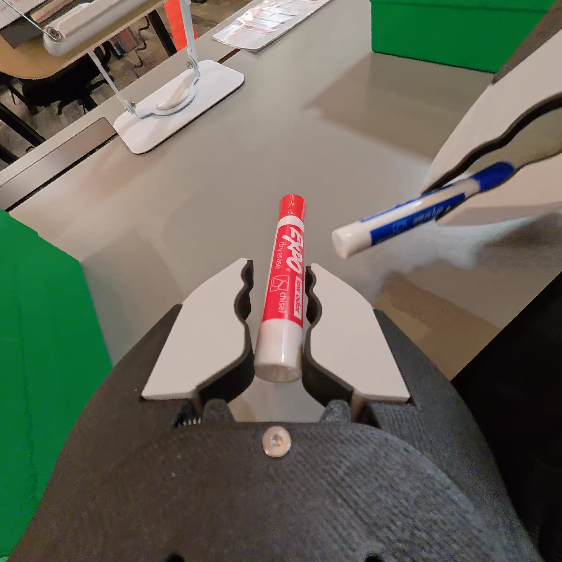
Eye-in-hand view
Estimate the camera's range to the spot at pixel (12, 109).
Answer: approx. 296.3 centimeters
How far from the camera would you say the spot at pixel (346, 209) is?
Answer: approx. 23.3 centimeters
Please determine how far apart the spot at pixel (4, 184) and the spot at pixel (140, 237) are.
Answer: approx. 41.7 centimeters
